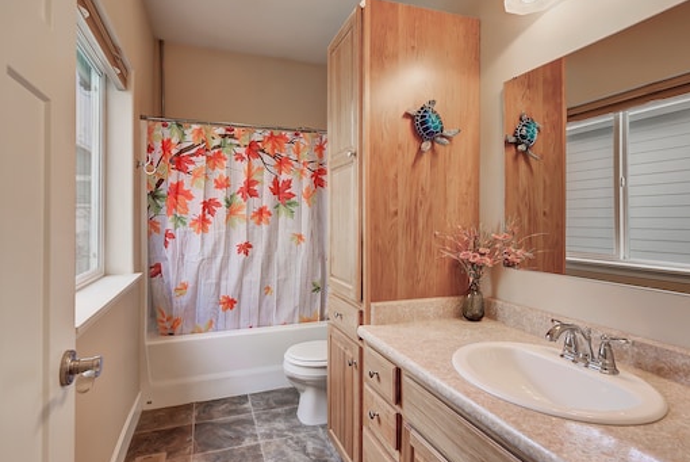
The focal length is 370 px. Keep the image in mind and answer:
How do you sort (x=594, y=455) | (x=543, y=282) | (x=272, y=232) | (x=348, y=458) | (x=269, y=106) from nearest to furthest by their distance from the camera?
(x=594, y=455)
(x=543, y=282)
(x=348, y=458)
(x=272, y=232)
(x=269, y=106)

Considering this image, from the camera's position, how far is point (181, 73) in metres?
3.05

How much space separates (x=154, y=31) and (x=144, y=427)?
2749mm

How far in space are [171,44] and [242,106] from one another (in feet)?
2.32

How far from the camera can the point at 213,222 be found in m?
2.57

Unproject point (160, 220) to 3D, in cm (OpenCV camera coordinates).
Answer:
(-122, -7, 244)

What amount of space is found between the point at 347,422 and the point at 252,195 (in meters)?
1.63

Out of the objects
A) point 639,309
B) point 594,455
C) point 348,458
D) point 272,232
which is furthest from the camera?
point 272,232

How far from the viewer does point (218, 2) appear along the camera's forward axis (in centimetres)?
245

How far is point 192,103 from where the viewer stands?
122 inches

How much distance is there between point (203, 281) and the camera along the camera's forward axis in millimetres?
2577

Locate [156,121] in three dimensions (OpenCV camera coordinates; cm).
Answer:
(-124, -71, 244)

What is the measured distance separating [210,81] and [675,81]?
9.94 feet

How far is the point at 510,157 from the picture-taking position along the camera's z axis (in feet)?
5.04

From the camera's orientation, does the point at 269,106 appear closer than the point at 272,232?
No

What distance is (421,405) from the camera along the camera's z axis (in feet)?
3.67

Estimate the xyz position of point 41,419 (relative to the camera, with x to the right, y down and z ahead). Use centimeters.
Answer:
(-53, 33, 63)

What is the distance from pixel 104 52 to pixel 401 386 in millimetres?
1862

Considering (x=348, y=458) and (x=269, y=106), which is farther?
(x=269, y=106)

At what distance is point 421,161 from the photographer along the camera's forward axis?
1596 mm

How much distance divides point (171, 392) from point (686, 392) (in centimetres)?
258

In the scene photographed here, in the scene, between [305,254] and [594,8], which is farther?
[305,254]

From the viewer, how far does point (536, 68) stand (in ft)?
4.72
